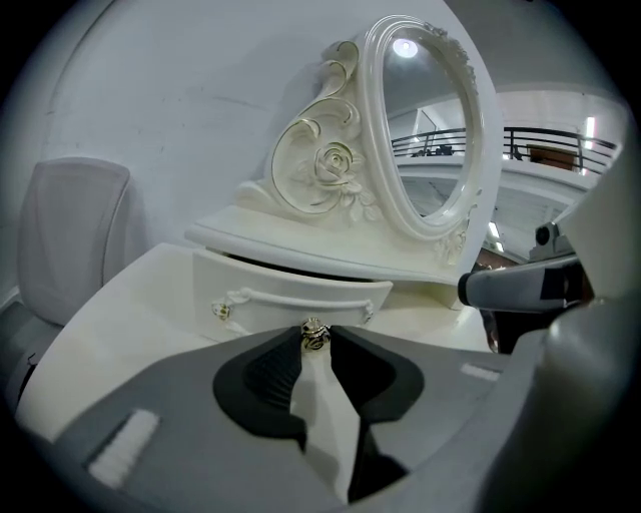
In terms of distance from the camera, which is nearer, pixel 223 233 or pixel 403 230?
pixel 223 233

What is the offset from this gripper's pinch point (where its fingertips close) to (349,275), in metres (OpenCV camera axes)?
(0.016, -0.037, 0.006)

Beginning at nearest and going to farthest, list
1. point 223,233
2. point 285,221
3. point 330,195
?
point 223,233 → point 285,221 → point 330,195

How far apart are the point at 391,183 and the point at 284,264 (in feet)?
0.795

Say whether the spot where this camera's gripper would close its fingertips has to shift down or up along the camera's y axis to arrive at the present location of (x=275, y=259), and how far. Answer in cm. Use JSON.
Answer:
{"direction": "up", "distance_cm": 5.1}

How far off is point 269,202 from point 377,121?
210mm

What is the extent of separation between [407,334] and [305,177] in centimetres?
27.7

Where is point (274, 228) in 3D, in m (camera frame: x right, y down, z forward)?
(-0.041, -0.024, 0.136)

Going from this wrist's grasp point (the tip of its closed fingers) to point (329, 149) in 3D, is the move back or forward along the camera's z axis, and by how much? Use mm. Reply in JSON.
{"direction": "forward", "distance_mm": 71}

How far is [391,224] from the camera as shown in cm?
28.9

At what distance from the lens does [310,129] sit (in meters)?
0.172

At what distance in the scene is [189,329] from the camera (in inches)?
3.93

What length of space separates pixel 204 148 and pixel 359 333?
30.3cm

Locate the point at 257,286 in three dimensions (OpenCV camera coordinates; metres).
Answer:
(-0.043, 0.022, 0.101)

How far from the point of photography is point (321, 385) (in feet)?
0.330

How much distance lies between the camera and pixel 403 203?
25.9 centimetres

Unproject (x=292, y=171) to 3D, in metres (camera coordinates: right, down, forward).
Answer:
(-0.036, -0.116, 0.194)

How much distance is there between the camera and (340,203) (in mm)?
235

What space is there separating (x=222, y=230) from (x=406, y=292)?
16.28 inches

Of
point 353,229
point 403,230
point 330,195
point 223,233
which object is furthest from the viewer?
point 403,230

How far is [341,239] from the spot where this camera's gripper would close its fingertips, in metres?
0.145

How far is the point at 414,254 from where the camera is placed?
350mm

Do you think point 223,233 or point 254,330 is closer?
point 223,233

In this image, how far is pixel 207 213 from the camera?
0.666ft

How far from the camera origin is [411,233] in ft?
1.001

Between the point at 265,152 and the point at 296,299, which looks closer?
the point at 296,299

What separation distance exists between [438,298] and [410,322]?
0.838ft
